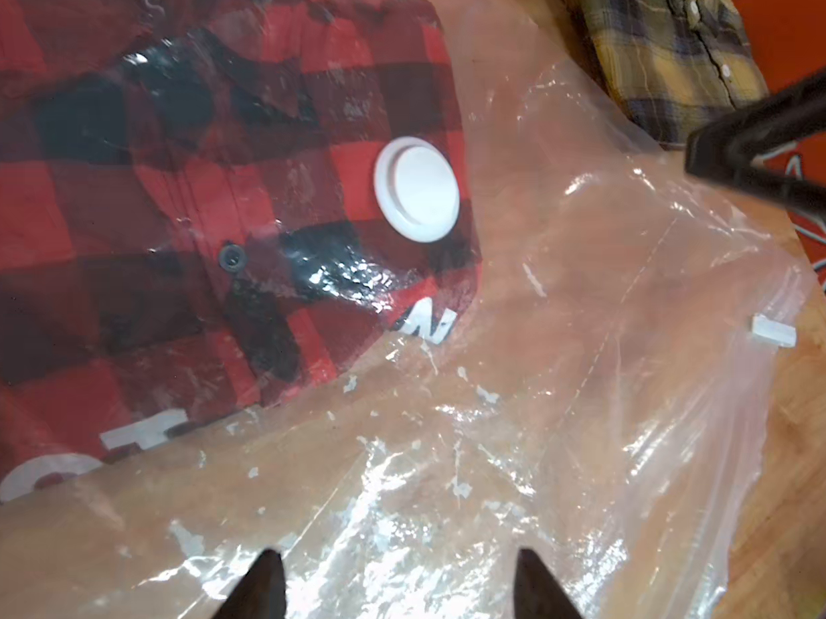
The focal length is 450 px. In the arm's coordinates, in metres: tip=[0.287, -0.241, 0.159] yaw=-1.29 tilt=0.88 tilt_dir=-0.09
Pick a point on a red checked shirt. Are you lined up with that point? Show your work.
Red checked shirt: pixel (73, 244)
Spot straight below the gripper: (278, 522)
Offset right in the picture ~ -0.090 m
Offset up in the picture ~ 0.092 m
Picture right, in the arm's axes = (cos(yaw), sin(yaw)) = (cos(-1.29), sin(-1.29)) = (0.277, -0.961)
Picture up, in the arm's axes = (-sin(yaw), cos(yaw)) = (0.961, 0.277)
Move = offset right * picture right + offset up * picture up = -0.090 * (0.277, -0.961) + 0.092 * (0.961, 0.277) = (0.063, 0.112) m
Goal = tip + move = (0.287, -0.241) + (0.063, 0.112) = (0.350, -0.129) m
Distance to move = sqrt(0.063**2 + 0.112**2) = 0.129 m
Lined up (within 0.02 m)? 0.129 >= 0.02, so no
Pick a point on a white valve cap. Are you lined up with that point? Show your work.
White valve cap: pixel (417, 189)
Spot straight below the gripper: (278, 522)
Offset right in the picture ~ 0.046 m
Offset up in the picture ~ 0.148 m
Picture right, in the arm's axes = (cos(yaw), sin(yaw)) = (cos(-1.29), sin(-1.29)) = (0.277, -0.961)
Picture up, in the arm's axes = (-sin(yaw), cos(yaw)) = (0.961, 0.277)
Move = offset right * picture right + offset up * picture up = 0.046 * (0.277, -0.961) + 0.148 * (0.961, 0.277) = (0.155, -0.003) m
Goal = tip + move = (0.287, -0.241) + (0.155, -0.003) = (0.442, -0.244) m
Distance to move = sqrt(0.155**2 + (-0.003)**2) = 0.155 m
Lined up (within 0.02 m)? 0.155 >= 0.02, so no
